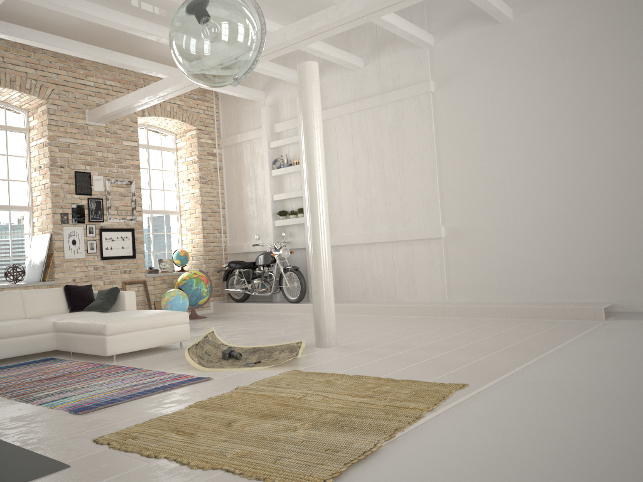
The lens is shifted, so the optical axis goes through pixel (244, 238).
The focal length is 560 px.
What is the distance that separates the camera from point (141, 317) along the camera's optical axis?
6.17m

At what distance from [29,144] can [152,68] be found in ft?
8.04

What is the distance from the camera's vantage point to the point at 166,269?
36.9ft

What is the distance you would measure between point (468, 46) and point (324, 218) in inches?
164

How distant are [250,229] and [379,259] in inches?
116

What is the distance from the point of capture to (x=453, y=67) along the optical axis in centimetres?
838

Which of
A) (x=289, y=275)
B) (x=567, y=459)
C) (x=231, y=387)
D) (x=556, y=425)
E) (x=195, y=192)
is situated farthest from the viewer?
(x=195, y=192)

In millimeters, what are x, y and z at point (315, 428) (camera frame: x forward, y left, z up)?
(3159, -402, -1074)

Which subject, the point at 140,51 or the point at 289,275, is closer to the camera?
the point at 140,51

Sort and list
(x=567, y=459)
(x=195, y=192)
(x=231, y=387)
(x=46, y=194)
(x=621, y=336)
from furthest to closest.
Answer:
(x=195, y=192) → (x=46, y=194) → (x=621, y=336) → (x=231, y=387) → (x=567, y=459)

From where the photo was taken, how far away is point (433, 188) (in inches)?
339

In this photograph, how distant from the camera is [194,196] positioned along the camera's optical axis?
1133cm

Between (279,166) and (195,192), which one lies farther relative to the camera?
(195,192)

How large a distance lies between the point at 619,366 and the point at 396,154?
5.26 meters

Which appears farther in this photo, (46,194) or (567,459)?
(46,194)

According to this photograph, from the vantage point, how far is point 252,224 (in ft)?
36.7

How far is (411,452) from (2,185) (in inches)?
318

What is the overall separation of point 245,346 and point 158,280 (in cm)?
425

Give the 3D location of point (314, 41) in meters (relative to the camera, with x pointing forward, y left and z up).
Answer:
(6.56, -0.82, 2.30)

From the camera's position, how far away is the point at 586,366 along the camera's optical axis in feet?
14.5

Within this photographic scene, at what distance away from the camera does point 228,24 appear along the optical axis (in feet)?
9.14

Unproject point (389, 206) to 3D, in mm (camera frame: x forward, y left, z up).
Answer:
(9124, -2358, 521)

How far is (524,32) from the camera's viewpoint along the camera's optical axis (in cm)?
770
